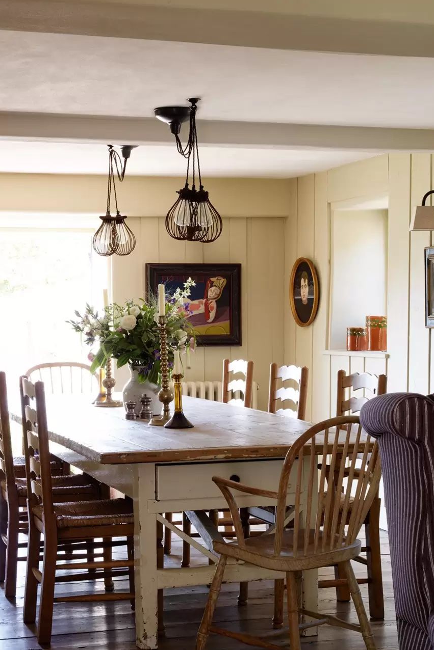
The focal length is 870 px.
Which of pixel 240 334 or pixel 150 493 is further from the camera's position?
pixel 240 334

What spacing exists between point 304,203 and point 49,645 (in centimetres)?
429

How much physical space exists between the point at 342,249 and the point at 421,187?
49.3 inches

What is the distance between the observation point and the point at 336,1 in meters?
2.85

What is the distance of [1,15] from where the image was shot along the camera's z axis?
2.69 m

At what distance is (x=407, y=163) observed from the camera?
5.29 m

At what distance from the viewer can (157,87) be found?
3.80 meters

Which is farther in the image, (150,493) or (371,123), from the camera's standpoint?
(371,123)

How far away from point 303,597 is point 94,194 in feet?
13.2

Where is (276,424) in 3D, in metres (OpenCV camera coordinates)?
(0.26, 0.44, 3.84)

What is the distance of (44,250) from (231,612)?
457cm

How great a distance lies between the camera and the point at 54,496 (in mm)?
3900

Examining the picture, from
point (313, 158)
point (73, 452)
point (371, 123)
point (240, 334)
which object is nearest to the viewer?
point (73, 452)

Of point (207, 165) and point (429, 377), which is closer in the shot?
point (429, 377)

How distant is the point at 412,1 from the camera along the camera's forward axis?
9.56 feet

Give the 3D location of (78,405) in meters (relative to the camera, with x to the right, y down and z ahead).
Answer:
(-0.76, 0.44, 4.81)

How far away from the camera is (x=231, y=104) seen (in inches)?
164

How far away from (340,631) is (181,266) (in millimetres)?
3924

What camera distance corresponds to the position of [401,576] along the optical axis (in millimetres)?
2497

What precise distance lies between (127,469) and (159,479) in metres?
0.19

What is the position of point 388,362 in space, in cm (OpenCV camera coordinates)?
(106, 24, 544)

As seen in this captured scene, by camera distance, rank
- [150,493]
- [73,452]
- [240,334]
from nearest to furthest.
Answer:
[150,493] < [73,452] < [240,334]

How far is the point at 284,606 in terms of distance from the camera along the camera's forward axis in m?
3.80
